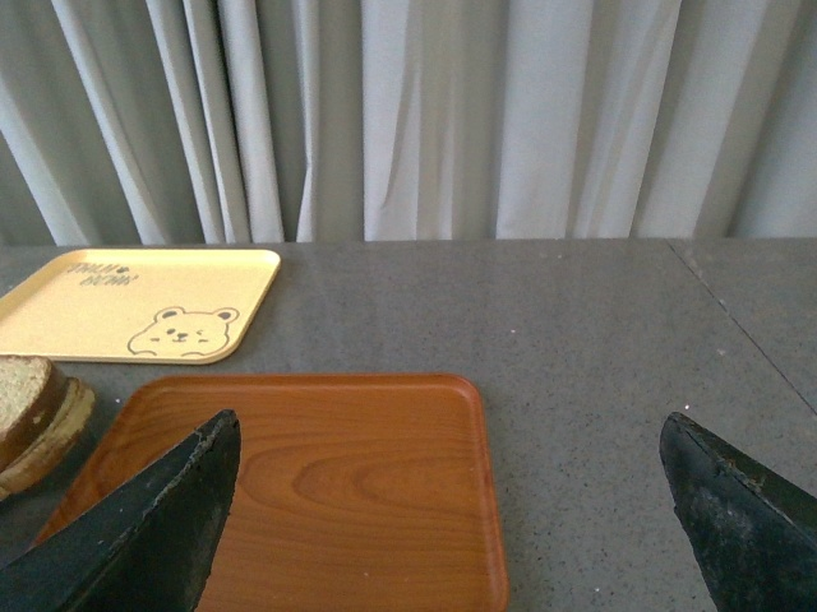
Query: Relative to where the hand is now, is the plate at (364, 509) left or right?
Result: Left
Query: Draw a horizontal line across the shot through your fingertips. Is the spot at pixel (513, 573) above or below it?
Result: Below
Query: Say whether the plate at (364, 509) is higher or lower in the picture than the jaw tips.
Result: Lower
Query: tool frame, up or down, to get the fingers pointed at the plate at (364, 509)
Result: Down
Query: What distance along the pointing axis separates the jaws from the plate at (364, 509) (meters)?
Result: 0.163 meters
